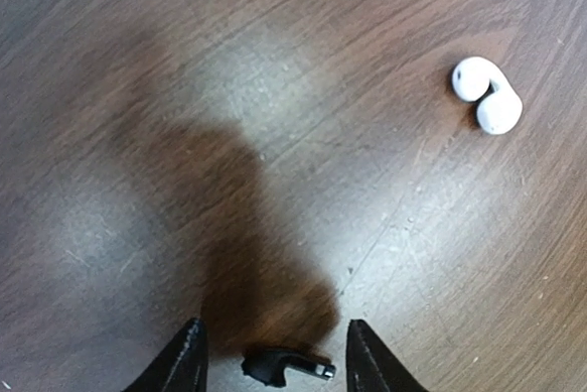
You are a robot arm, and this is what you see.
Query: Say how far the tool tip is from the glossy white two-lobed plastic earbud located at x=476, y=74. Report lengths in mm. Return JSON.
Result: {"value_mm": 105}
